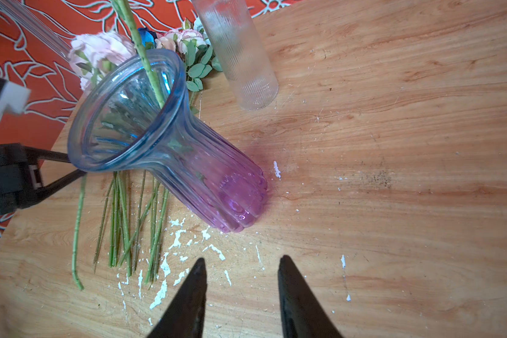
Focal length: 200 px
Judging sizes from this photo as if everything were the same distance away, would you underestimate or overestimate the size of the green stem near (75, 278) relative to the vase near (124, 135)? underestimate
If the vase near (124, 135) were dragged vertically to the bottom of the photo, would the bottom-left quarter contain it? yes
